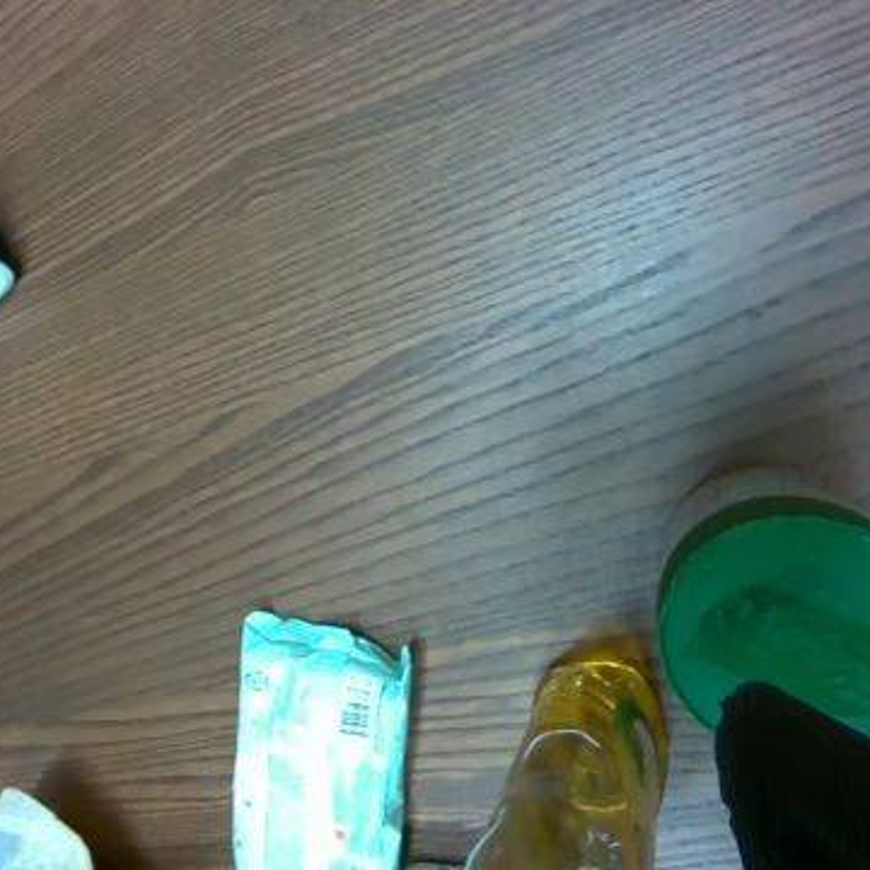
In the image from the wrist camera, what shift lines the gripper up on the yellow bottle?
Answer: Right by 6.4 cm; down by 11.1 cm
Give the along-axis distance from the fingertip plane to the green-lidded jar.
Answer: Around 8.6 cm
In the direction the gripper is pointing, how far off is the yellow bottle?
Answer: Around 8.0 cm
